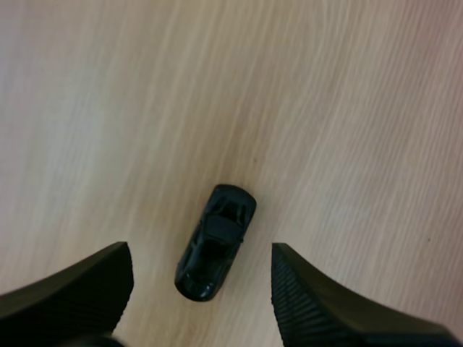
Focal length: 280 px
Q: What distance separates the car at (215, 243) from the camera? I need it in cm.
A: 16.0 centimetres.
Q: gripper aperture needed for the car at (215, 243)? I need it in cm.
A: 2.8 centimetres.
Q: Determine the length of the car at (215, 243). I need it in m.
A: 0.072 metres.
